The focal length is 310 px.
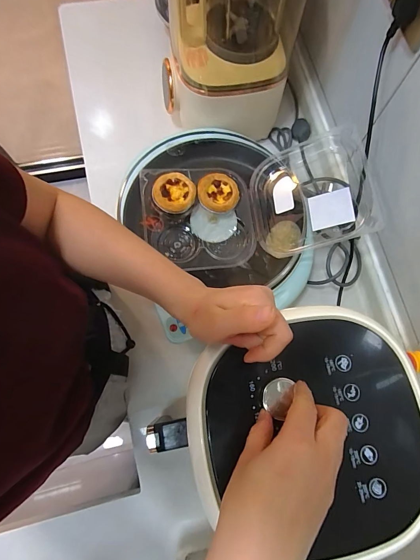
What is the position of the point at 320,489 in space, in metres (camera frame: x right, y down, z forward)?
(0.070, 0.133, 0.189)

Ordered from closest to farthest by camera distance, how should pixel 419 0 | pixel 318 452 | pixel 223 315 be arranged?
pixel 318 452
pixel 223 315
pixel 419 0

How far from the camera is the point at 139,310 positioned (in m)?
0.606

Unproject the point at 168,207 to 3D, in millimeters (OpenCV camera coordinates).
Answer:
(-69, -120, 542)

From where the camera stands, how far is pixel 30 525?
50.3 centimetres

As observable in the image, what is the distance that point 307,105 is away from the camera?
71.5cm

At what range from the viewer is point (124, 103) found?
1.148 m

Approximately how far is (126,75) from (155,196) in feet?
2.437

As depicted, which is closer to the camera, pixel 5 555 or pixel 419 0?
pixel 419 0

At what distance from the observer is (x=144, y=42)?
941 millimetres

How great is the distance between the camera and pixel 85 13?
0.934 metres

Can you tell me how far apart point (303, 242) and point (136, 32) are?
32.22 inches

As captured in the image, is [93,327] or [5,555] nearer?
[93,327]

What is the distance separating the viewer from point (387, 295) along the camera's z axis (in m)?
0.586

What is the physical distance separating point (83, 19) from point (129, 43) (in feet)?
0.447

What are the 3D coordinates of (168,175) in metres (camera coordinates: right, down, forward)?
(-0.068, -0.175, 0.547)

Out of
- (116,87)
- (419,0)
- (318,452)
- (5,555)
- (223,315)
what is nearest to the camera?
(318,452)

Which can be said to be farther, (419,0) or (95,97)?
(95,97)

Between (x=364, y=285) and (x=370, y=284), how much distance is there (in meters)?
0.012

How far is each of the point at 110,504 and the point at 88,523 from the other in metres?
0.043

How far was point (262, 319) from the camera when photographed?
0.219m

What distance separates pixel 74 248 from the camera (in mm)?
345

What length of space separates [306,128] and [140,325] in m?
0.542
